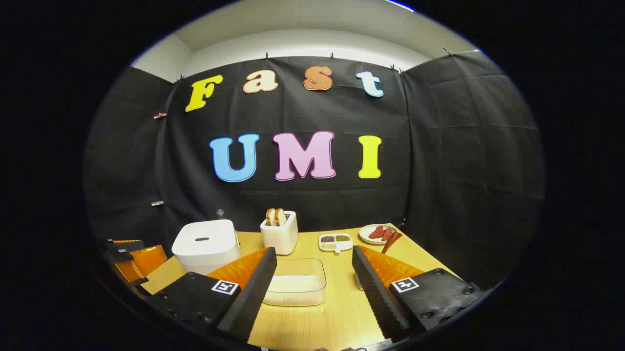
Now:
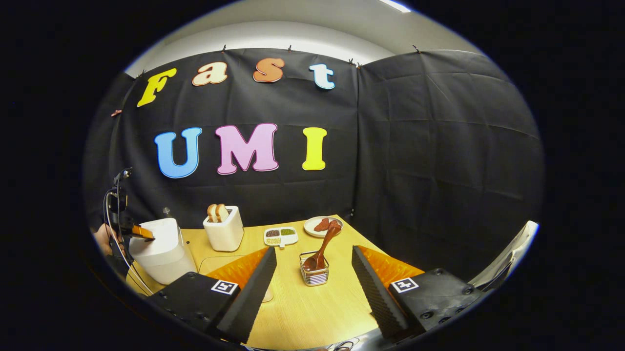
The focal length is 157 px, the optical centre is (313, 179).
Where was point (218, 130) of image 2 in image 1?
[275, 137]
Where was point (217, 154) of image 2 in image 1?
[275, 160]
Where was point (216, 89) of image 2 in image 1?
[268, 97]
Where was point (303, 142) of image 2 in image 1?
[359, 150]
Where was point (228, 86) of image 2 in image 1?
[281, 93]
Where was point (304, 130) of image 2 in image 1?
[360, 139]
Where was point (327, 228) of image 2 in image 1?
[382, 235]
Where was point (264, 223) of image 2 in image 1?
[319, 229]
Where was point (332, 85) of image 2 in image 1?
[381, 92]
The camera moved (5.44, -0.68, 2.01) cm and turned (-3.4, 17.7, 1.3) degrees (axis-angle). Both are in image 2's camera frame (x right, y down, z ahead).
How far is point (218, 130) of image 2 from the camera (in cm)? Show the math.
In image 1: (275, 137)
Lens distortion: too large to triangulate
Estimated depth ≈ 72.0 cm
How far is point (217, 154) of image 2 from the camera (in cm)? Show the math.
In image 1: (275, 160)
Lens distortion: too large to triangulate
Estimated depth ≈ 74.5 cm
